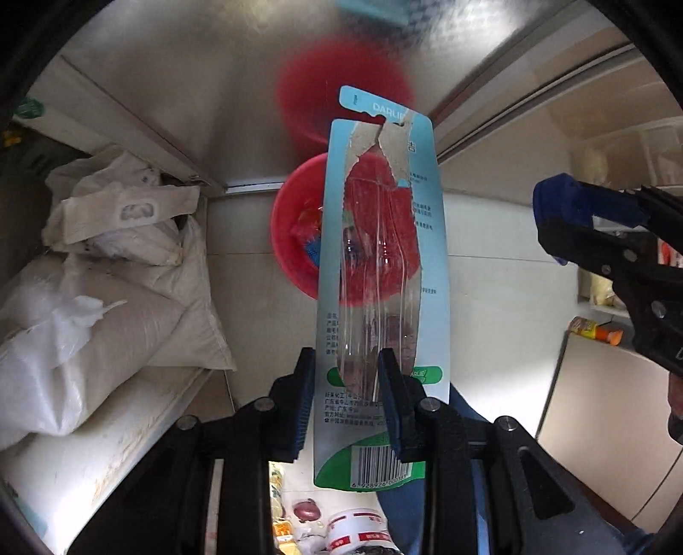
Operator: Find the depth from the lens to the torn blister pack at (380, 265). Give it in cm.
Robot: 11.3 cm
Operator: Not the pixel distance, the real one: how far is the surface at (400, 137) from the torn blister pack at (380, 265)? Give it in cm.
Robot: 7.4 cm
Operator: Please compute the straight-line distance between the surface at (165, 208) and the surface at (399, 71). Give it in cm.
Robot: 36.6 cm
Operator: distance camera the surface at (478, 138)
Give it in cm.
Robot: 25.1 cm
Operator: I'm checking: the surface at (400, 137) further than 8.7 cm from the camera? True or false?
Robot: true
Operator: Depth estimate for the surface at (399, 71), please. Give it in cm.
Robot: 15.1 cm
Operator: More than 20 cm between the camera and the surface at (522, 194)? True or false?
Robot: true
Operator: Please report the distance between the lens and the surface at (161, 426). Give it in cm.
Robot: 25.8 cm
